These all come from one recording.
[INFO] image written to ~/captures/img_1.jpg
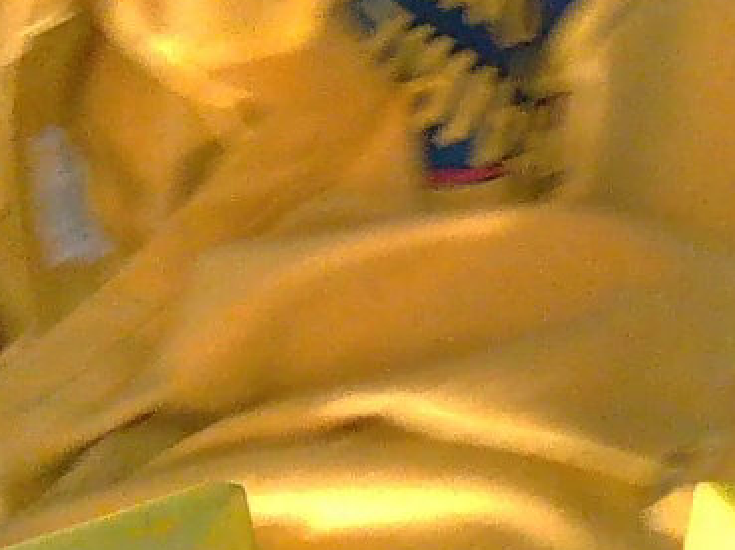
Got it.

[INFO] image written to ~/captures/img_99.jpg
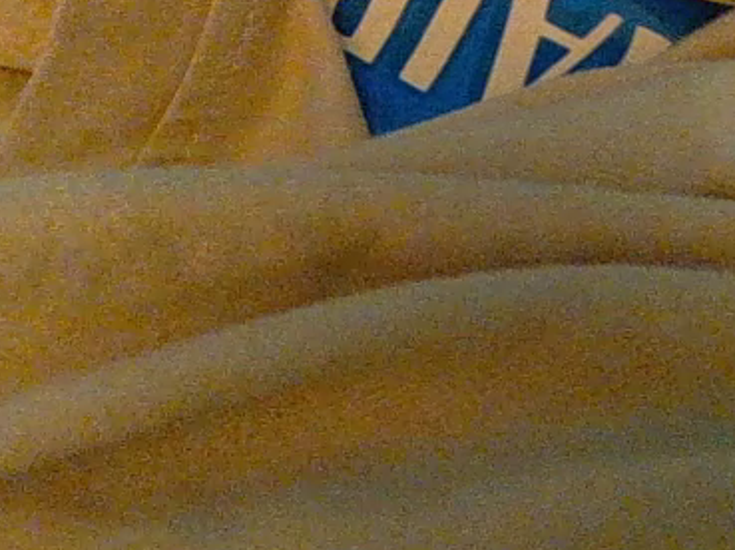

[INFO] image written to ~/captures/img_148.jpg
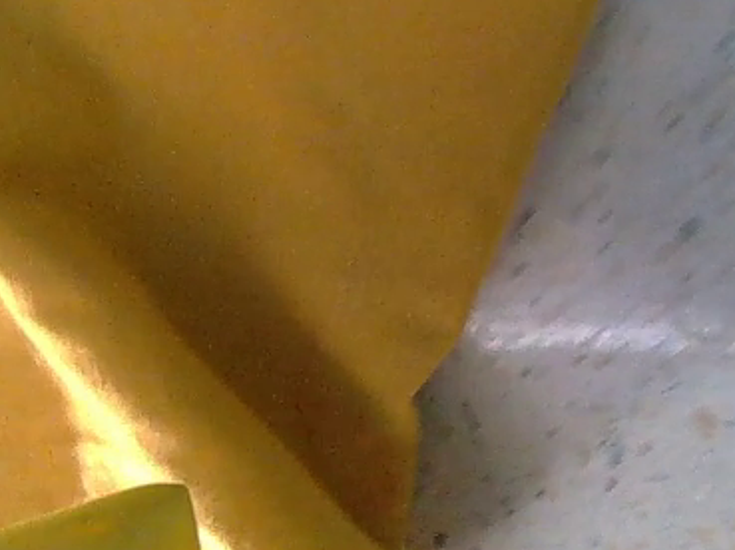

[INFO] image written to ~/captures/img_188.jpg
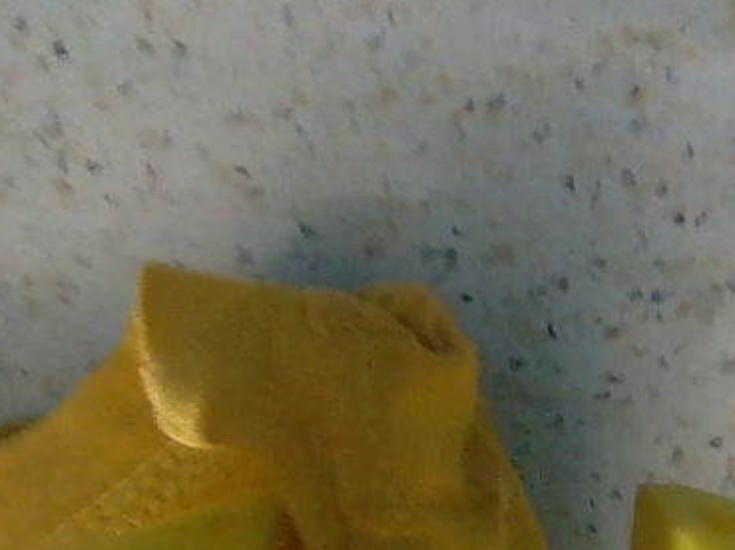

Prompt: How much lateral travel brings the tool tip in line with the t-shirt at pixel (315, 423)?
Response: 0.7 inches to the left

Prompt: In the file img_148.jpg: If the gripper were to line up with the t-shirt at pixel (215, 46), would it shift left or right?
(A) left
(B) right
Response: (A) left

